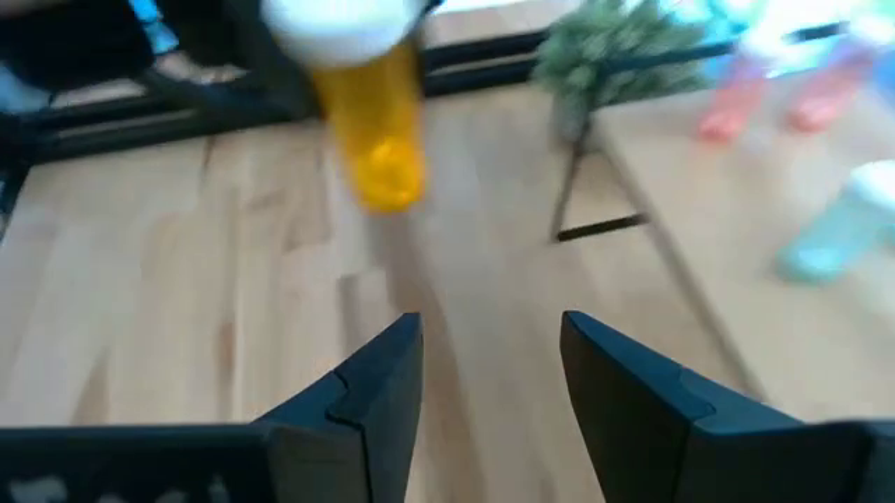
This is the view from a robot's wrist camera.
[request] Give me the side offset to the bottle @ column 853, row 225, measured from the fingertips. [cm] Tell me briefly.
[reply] 16.2 centimetres to the right to line up with the bottle @ column 853, row 225.
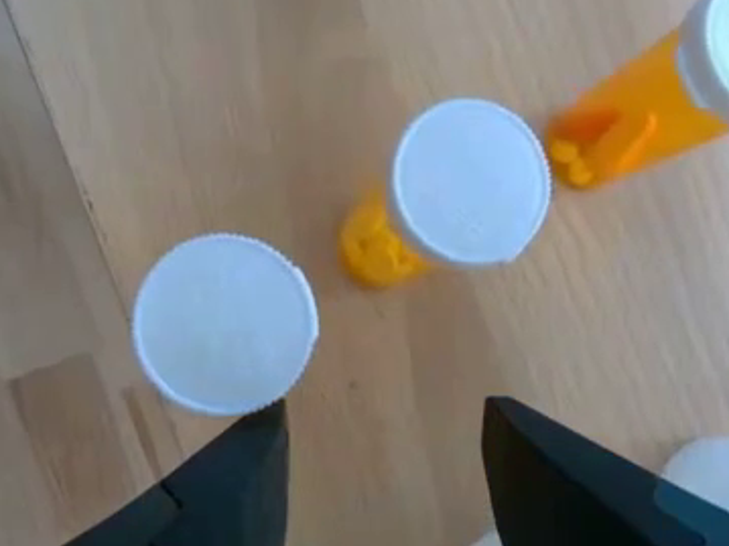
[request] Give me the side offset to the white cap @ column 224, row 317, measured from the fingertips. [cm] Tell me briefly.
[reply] 2.5 centimetres to the left to line up with the white cap @ column 224, row 317.
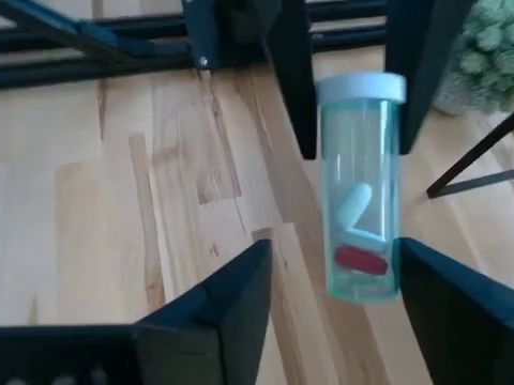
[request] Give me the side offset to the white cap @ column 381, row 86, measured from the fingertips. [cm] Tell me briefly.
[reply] 1.1 centimetres to the right to line up with the white cap @ column 381, row 86.
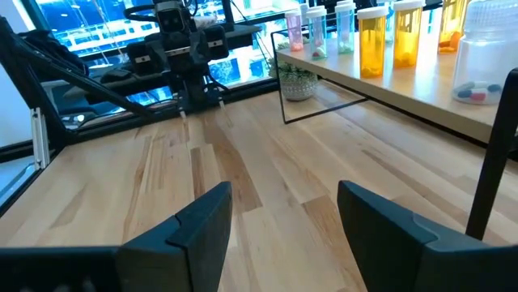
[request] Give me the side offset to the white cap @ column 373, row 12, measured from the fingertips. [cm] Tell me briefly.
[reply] 8.6 centimetres to the right to line up with the white cap @ column 373, row 12.
